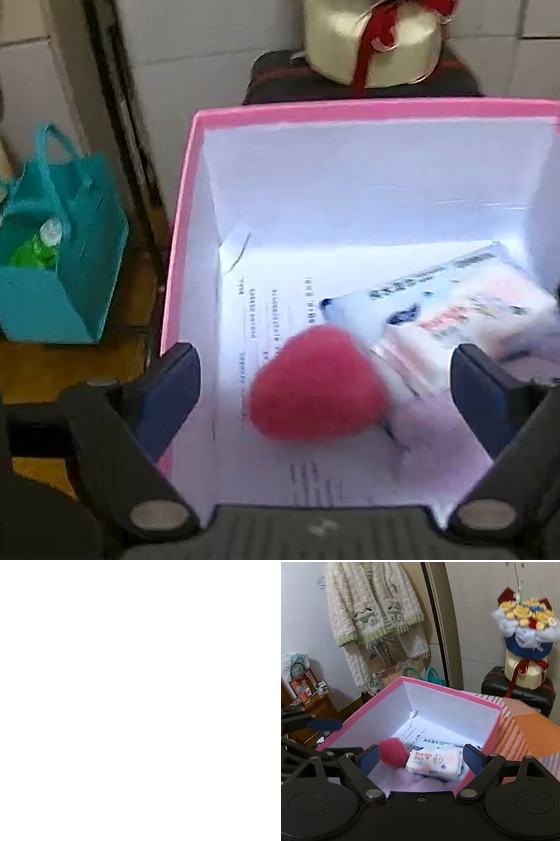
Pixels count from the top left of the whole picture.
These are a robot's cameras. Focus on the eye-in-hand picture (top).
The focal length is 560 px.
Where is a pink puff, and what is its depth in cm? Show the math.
Position in the image: (318, 382)
Edges: (261, 432), (367, 357)
Span in the image = √((367 − 261)² + (432 − 357)²) = 130 px
Real span ≈ 6.1 cm
Distance = focal length × real span / span in the image = 560 × 6.1 / 130 = 26.3 cm
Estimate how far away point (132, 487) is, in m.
0.066
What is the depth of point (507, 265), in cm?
29.1
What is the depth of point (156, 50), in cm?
87.2
